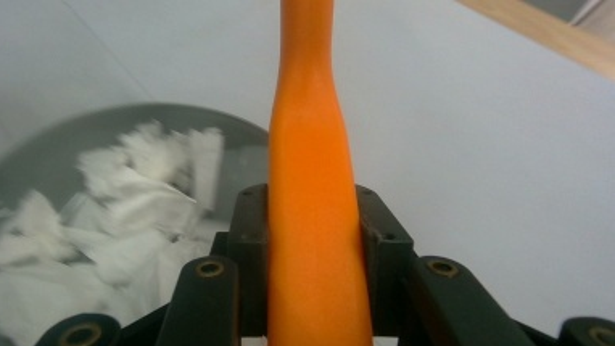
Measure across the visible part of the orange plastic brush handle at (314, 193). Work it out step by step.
Actual size ≈ 2.2 cm
Opposite edges: (269, 193), (354, 193)
Size in the image = 354 − 269 = 85 px
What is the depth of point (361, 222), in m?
0.085
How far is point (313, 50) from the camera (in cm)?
11.1
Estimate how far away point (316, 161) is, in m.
0.094
